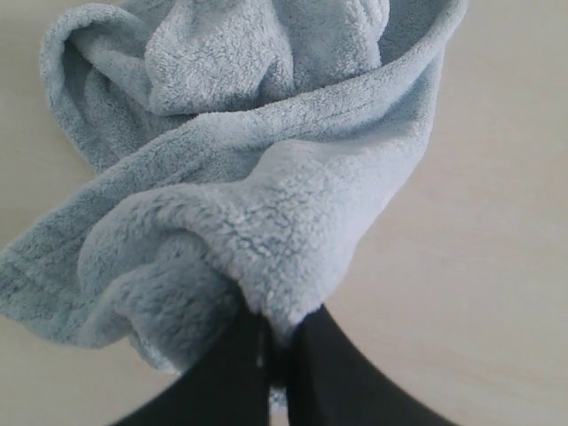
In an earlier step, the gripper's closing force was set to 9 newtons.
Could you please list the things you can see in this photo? I can see a fuzzy cloth, dark gripper fingers and a pale, plain surface.
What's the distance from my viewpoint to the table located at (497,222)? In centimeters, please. 30.0
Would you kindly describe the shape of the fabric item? Irregular, crumpled and folded
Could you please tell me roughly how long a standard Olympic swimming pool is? A standard Olympic swimming pool is 50 metres long.
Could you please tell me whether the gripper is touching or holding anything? Yes, the gripper appears to be holding part of the fabric.
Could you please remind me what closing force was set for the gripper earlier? 9 newtons
